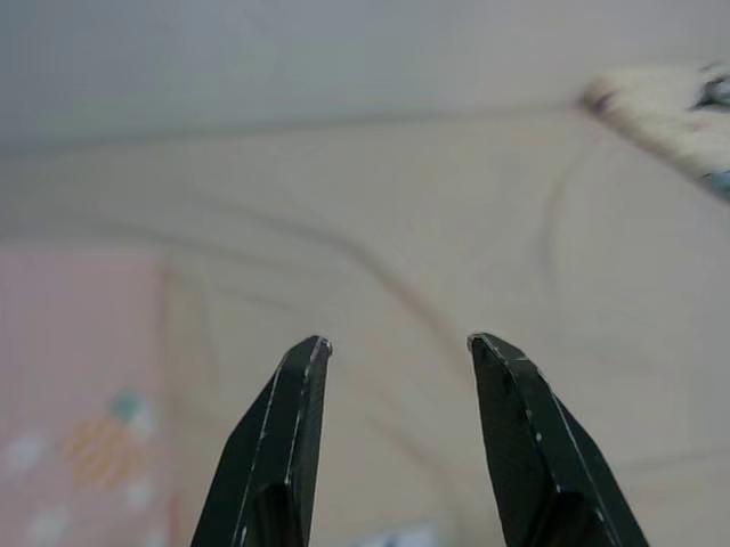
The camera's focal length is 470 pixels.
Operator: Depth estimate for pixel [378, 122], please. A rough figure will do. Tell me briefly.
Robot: The camera depth at pixel [378, 122] is 93 centimetres.
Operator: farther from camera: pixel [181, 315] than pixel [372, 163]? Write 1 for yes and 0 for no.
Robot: 0
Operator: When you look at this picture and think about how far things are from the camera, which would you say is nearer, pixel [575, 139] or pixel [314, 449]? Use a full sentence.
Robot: Pixel [575, 139] and pixel [314, 449] differ in depth, and the closer of them is pixel [314, 449].
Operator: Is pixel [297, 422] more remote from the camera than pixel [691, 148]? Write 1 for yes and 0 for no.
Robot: 0
